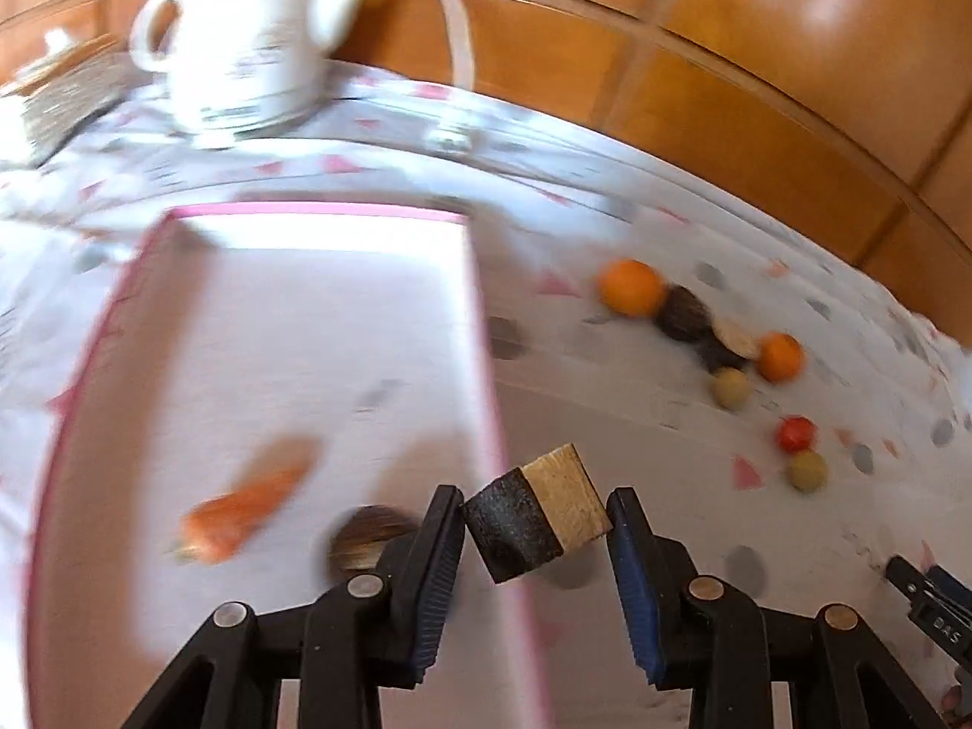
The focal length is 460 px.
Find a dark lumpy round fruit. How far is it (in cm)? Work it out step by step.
Pixel: (685, 319)
Opposite edges: (665, 299), (702, 337)
Span in the image = √((702 − 665)² + (337 − 299)²) = 53 px
Physical span ≈ 3.6 cm
Depth = focal length × physical span / span in the image = 460 × 3.6 / 53 = 31.2 cm
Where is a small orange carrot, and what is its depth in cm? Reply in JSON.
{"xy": [218, 527], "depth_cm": 12.8}
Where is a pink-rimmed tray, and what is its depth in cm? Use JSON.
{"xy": [255, 326], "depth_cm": 20.3}
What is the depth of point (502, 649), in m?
0.150
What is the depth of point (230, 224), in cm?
21.8
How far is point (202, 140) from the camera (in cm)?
29.0
